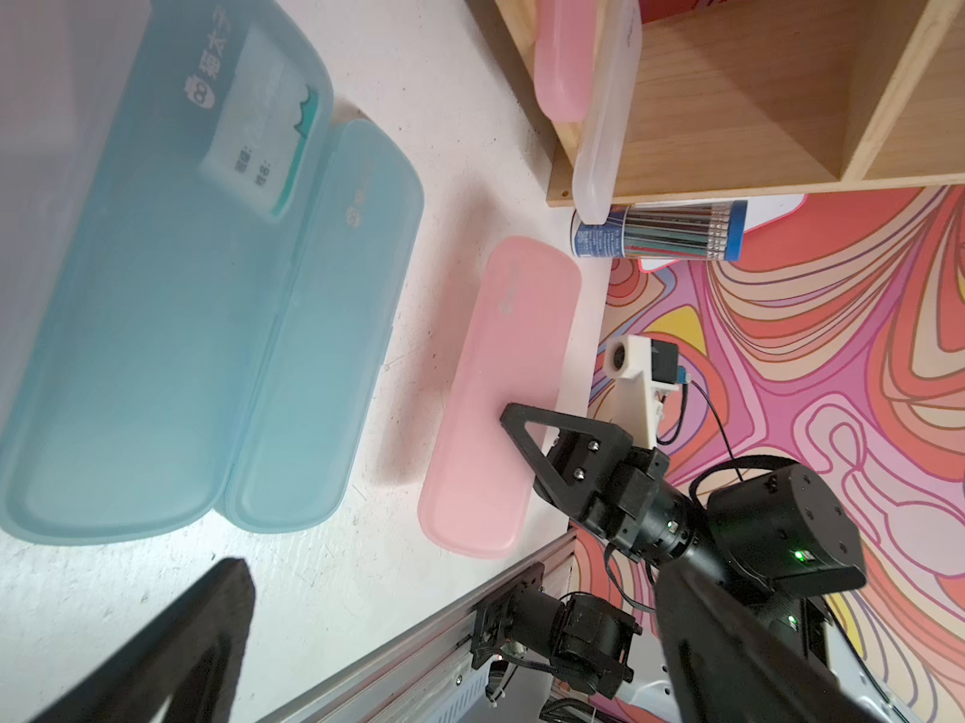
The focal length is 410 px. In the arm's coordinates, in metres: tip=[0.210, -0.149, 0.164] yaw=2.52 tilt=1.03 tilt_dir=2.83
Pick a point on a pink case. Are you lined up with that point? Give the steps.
Pink case: at (480, 478)
Where the gripper would land if lowered vertically: (180, 447)
Offset right in the image ≈ 0.157 m
Offset up in the image ≈ -0.068 m
Image right, in the arm's axes = (cos(yaw), sin(yaw)) = (cos(2.52), sin(2.52)) = (-0.813, 0.582)
Image up, in the arm's axes = (-sin(yaw), cos(yaw)) = (-0.582, -0.813)
Move = offset right × image right + offset up × image up = 0.157 × (-0.813, 0.582) + (-0.068) × (-0.582, -0.813) = (-0.088, 0.147) m
New position = tip + move = (0.210, -0.149) + (-0.088, 0.147) = (0.122, -0.002) m
Distance to move = √((-0.088)² + 0.147²) = 0.171 m
Lined up (within 0.02 m)? 0.171 ≥ 0.02, so no
